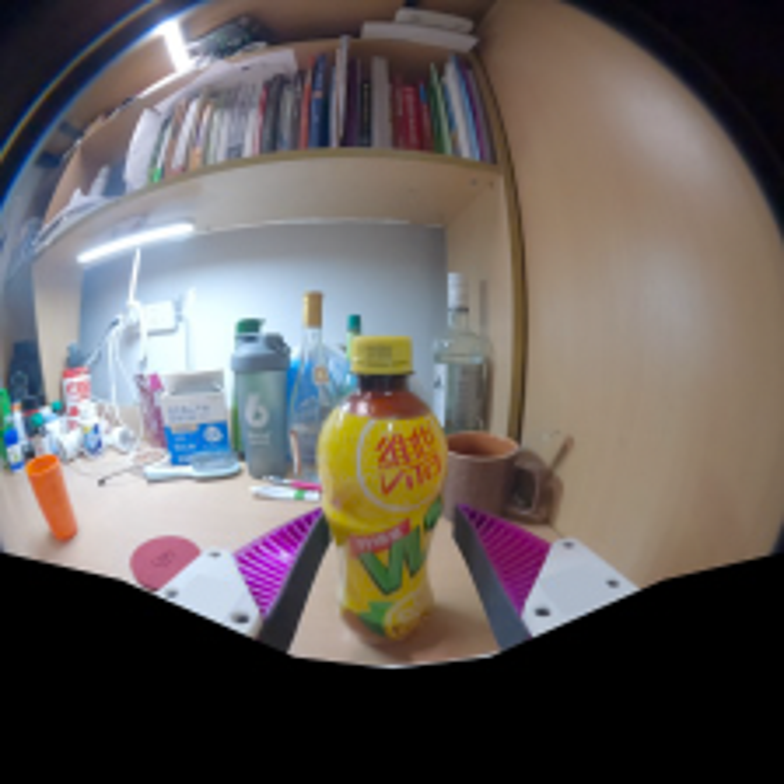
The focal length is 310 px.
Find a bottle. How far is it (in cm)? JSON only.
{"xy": [383, 519], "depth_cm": 12.9}
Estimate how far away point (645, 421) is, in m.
0.195
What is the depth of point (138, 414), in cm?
51.1
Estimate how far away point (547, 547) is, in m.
0.093
